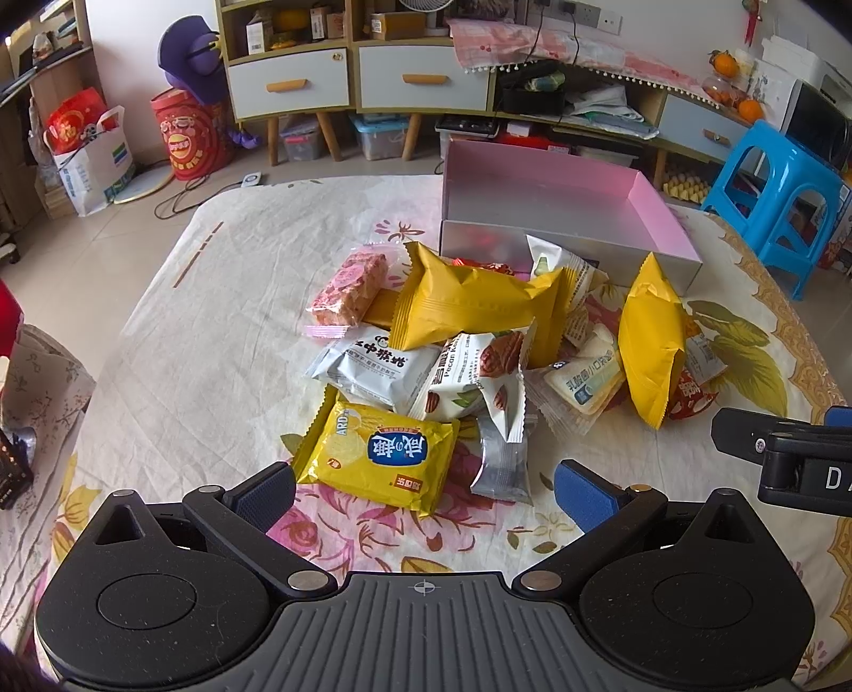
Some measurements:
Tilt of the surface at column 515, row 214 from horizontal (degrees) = 1 deg
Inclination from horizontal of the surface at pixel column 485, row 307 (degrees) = 39 deg
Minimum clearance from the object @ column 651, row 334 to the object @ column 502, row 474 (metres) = 0.063 m
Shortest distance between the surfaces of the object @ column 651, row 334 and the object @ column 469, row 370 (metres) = 0.061 m
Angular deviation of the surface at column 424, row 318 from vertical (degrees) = 28 deg
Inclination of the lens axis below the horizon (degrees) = 51 deg
